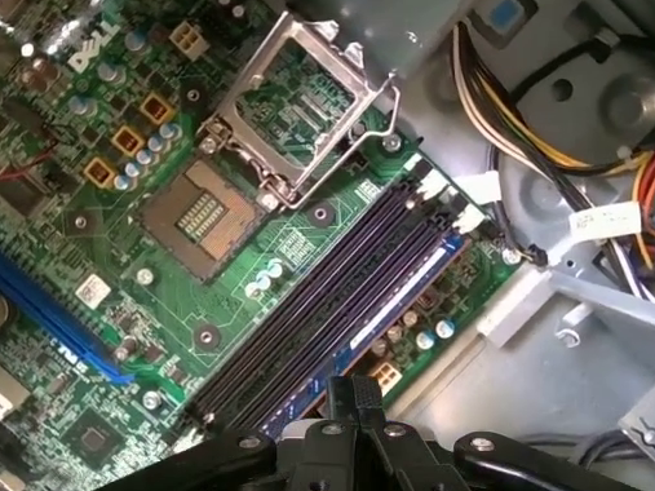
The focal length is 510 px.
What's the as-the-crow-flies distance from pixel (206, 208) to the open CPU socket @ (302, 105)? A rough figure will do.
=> 62 mm
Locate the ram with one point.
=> (377, 314)
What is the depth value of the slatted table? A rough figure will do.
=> Slatted table not visible
